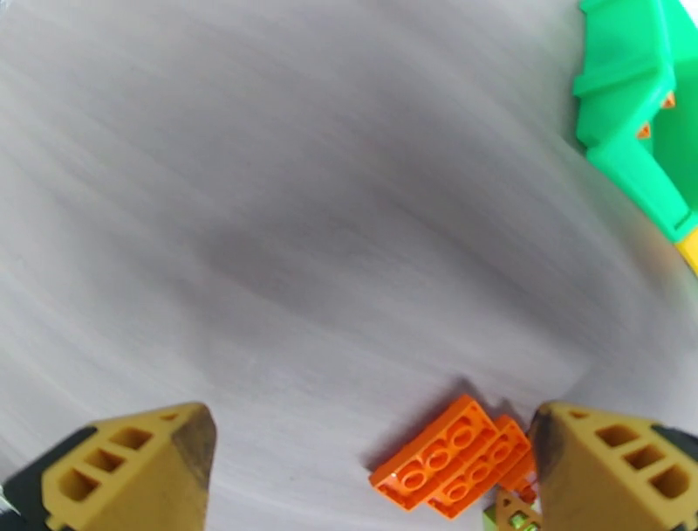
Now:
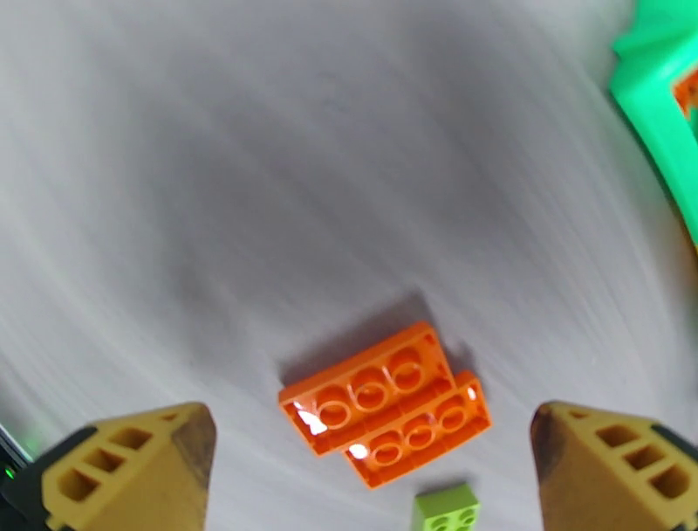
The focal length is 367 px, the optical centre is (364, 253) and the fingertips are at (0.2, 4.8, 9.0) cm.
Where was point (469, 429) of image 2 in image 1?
[514, 454]
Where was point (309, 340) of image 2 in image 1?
[379, 433]
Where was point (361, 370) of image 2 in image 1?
[429, 445]
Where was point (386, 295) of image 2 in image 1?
[432, 385]
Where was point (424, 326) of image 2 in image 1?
[467, 397]
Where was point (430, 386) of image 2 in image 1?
[480, 437]
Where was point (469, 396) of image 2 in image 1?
[510, 432]
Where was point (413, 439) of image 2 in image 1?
[474, 476]
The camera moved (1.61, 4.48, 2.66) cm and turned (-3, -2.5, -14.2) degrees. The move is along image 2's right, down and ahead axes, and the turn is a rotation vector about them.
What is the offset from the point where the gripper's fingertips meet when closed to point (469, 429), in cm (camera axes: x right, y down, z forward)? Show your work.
Match in image 1: (514, 454)
Lens distortion: too large to triangulate
Depth by eye ≈ 14.7 cm
Right of the camera ≈ 4.8 cm
Down from the camera ≈ 8.0 cm
From the fingertips = (right, down, depth) − fingertips = (4.8, 8.0, 14.7) − (0.2, 4.8, 9.0) = (4.6, 3.2, 5.7) cm
Between the fingers? no
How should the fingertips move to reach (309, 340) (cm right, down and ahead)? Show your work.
Match in image 1: (379, 433)
Lens distortion: too large to triangulate
Depth by eye ≈ 13.5 cm
Right of the camera = (x − centre x) × depth ÷ focal length = (309 − 364) × 13.5 ÷ 367 = -2.0 cm
Down from the camera = (y − centre y) × depth ÷ focal length = (340 − 253) × 13.5 ÷ 367 = 3.2 cm
From the fingertips = (right, down, depth) − fingertips = (-2.0, 3.2, 13.5) − (0.2, 4.8, 9.0) = (-2.2, -1.6, 4.5) cm
Between the fingers? no
